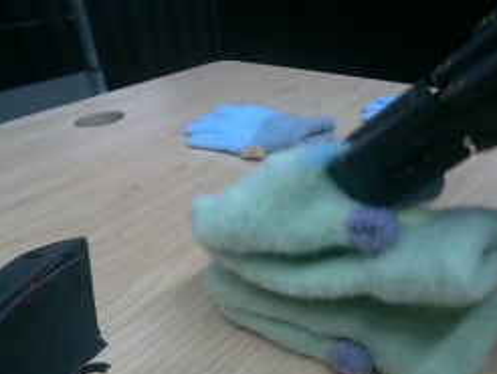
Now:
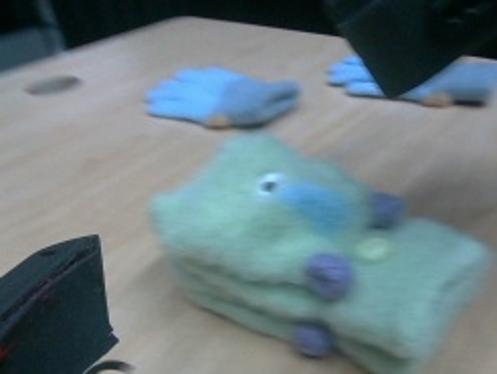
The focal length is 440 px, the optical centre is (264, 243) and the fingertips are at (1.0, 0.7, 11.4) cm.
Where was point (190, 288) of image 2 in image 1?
[229, 304]
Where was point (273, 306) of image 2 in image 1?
[313, 319]
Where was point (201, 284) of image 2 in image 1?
[239, 298]
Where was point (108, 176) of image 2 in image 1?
[149, 201]
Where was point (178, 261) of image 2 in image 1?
[214, 266]
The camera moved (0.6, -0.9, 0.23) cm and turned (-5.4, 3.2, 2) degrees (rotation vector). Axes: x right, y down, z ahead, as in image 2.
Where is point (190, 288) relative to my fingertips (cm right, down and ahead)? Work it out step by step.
Same point in image 1: (229, 304)
Lens distortion: small
With the camera's turn undone = (229, 304) rotated by (5.4, -3.2, -2) degrees = (206, 264)
Parallax in y = 264 − 288 = -24 px
Pixels from centre = 264 − 243 = 21 px
Depth = (focal length × move down − pixels from centre × move ahead) ÷ parallax = (440 × (-0.9) − 21 × 0.23) ÷ (-24) = (-396 − 4.83) ÷ (-24) = -400.83 ÷ (-24) = 16.7 cm
Right of the camera = (x − centre x) × depth ÷ focal length = (190 − 264) × 16.7 ÷ 440 = -2.8 cm
Down from the camera = (y − centre y) × depth ÷ focal length = (288 − 243) × 16.7 ÷ 440 = 1.7 cm
Offset = (right, down, depth) − fingertips = (-2.8, 1.7, 16.7) − (1.0, 0.7, 11.4) = (-3.8, 1.0, 5.3) cm
Between the fingers? no
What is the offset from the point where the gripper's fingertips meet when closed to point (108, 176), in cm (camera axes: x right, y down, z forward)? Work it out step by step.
Same point in image 1: (149, 201)
Lens distortion: small
With the camera's turn undone = (149, 201) rotated by (5.4, -3.2, -2) degrees = (118, 162)
Parallax in y = 162 − 176 = -14 px
Pixels from centre = 162 − 243 = -81 px
Depth = (focal length × move down − pixels from centre × move ahead) ÷ parallax = (440 × (-0.9) − (-81) × 0.23) ÷ (-14) = (-396 − (-18.63)) ÷ (-14) = -377.37 ÷ (-14) = 27.0 cm
Right of the camera = (x − centre x) × depth ÷ focal length = (108 − 264) × 27.0 ÷ 440 = -9.6 cm
Down from the camera = (y − centre y) × depth ÷ focal length = (176 − 243) × 27.0 ÷ 440 = -4.1 cm
Offset = (right, down, depth) − fingertips = (-9.6, -4.1, 27.0) − (1.0, 0.7, 11.4) = (-10.6, -4.8, 15.6) cm
Between the fingers? no
